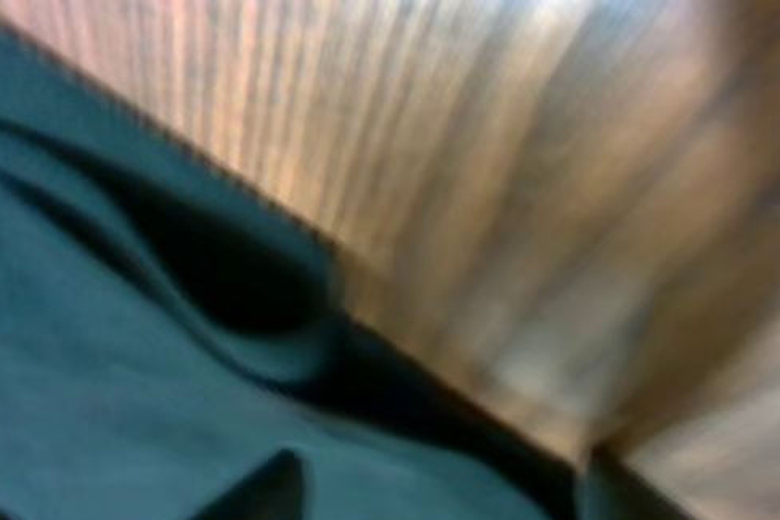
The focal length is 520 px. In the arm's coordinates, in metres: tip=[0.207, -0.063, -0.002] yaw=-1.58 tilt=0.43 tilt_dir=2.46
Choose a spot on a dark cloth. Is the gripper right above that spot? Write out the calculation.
Dark cloth: pixel (143, 329)
Where the gripper would land: (450, 449)
Offset right in the image ≈ -0.061 m
Offset up in the image ≈ 0.016 m
Image right, in the arm's axes = (cos(yaw), sin(yaw)) = (cos(-1.58), sin(-1.58)) = (-0.009, -1.000)
Image up, in the arm's axes = (-sin(yaw), cos(yaw)) = (1.000, -0.009)
Move = offset right * image right + offset up * image up = -0.061 * (-0.009, -1.000) + 0.016 * (1.000, -0.009) = (0.017, 0.061) m
Goal = tip + move = (0.207, -0.063) + (0.017, 0.061) = (0.224, -0.002) m
Length of the move = sqrt(0.017^2 + 0.061^2) = 0.063 m
Lined up (within 0.02 m)? 0.063 >= 0.02, so no
